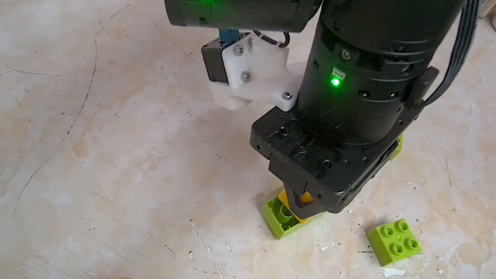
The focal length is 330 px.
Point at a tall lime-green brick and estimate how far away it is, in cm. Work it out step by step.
Location: (394, 242)
Opposite edges: (374, 251), (411, 233)
Size in pixels = sqrt((411 - 374)^2 + (251 - 233)^2) = 41 px
Actual size: about 3.7 cm
Depth = focal length * actual size / size in pixels = 330 * 3.7 / 41 = 29.8 cm
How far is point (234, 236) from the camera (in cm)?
30.5
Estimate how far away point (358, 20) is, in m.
0.145
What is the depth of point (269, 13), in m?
0.148
